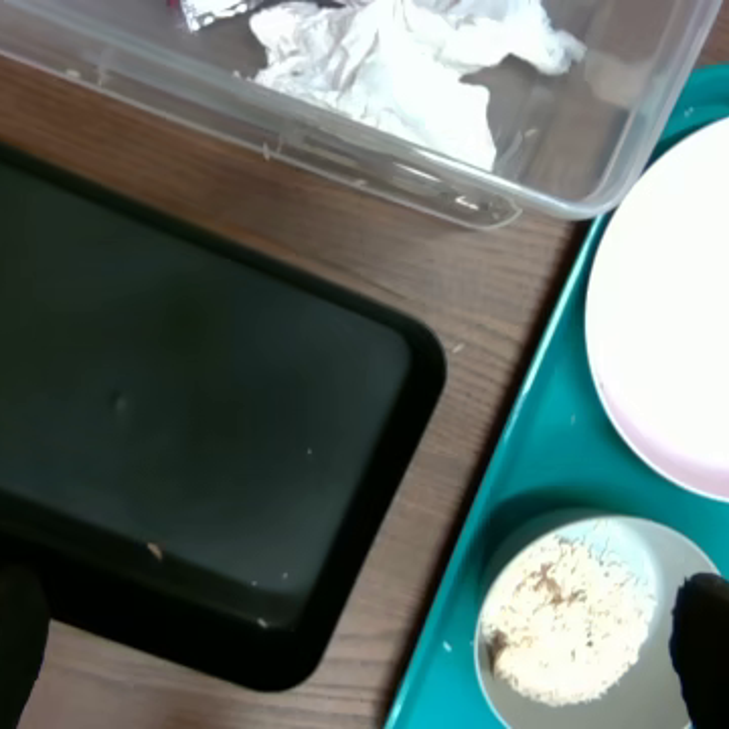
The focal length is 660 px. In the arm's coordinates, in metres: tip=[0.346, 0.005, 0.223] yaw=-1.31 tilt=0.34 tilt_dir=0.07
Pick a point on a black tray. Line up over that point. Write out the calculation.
Black tray: pixel (65, 393)
Going straight down, the gripper lands at: (329, 380)
Gap right in the image ~ -0.127 m
Gap up in the image ~ -0.006 m
Image right, in the arm's axes = (cos(yaw), sin(yaw)) = (cos(-1.31), sin(-1.31)) = (0.258, -0.966)
Image up, in the arm's axes = (-sin(yaw), cos(yaw)) = (0.966, 0.258)
Move = gap right * image right + gap up * image up = -0.127 * (0.258, -0.966) + (-0.006) * (0.966, 0.258) = (-0.039, 0.121) m
New position = tip + move = (0.346, 0.005) + (-0.039, 0.121) = (0.307, 0.126) m
Length of the move = sqrt((-0.039)**2 + 0.121**2) = 0.127 m
Already lined up (within 0.02 m)? 0.127 >= 0.02, so no
